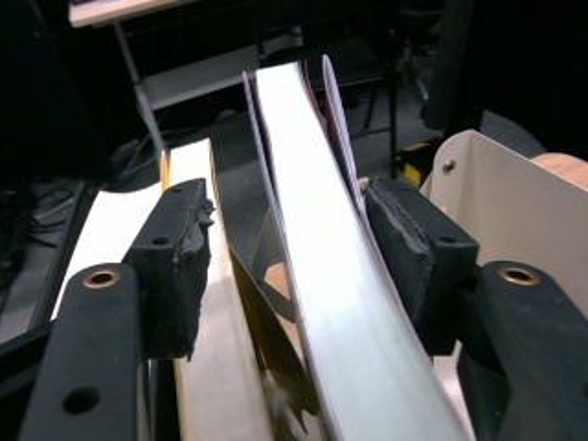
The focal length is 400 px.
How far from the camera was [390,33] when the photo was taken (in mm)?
1335

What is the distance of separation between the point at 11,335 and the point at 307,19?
4.411 feet

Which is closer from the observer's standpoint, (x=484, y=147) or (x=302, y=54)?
(x=484, y=147)

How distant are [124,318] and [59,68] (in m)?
1.52

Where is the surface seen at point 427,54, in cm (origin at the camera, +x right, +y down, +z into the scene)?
(64.0, -80.6, 198.3)

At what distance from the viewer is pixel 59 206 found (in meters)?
1.65

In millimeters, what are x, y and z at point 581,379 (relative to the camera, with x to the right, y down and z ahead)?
(37, 20, 54)

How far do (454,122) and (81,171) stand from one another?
4.766 ft

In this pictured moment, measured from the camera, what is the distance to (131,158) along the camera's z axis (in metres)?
1.88

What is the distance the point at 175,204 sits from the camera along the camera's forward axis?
9.0cm

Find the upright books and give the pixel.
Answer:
(331, 256)

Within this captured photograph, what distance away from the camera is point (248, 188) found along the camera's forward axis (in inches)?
65.32

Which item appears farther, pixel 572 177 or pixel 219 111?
pixel 219 111

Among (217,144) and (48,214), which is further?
(217,144)

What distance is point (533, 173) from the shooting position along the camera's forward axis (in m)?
0.22

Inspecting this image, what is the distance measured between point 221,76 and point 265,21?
0.71 metres

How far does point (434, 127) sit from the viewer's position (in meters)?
1.45

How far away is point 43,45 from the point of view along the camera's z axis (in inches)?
48.07
